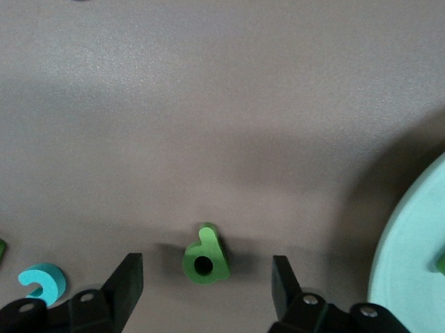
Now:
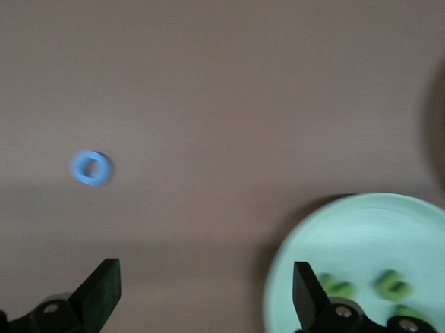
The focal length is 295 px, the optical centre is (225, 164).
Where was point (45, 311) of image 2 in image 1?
on the gripper
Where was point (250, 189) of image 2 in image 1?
[405, 67]
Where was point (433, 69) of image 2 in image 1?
out of view
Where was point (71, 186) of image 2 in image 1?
[65, 20]
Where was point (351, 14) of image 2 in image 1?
out of view
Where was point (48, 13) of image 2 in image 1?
out of view
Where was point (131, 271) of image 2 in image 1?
[167, 188]
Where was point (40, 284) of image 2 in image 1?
[12, 189]
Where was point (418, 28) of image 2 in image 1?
out of view
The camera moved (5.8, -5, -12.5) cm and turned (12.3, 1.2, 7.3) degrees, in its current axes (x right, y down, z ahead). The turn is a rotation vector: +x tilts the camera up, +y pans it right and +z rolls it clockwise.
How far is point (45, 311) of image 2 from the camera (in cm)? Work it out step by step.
Same point in image 1: it moves with the camera, so can't triangulate
Depth by eye ≈ 10.2 cm
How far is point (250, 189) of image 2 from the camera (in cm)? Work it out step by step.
Same point in image 1: (405, 67)
Lens distortion: small
Without the rotation = (405, 67) rotated by (-12.3, -1.2, -7.3) degrees = (379, 114)
Shift in x = 379 − 250 = 129 px
Pixels from centre = 379 − 225 = 154 px
Depth = (focal length × move right − pixels from centre × move ahead) ÷ shift = (295 × 5.8 − 154 × (-12.5)) ÷ 129 = (1711 − (-1925)) ÷ 129 = 3636 ÷ 129 = 28.2 cm
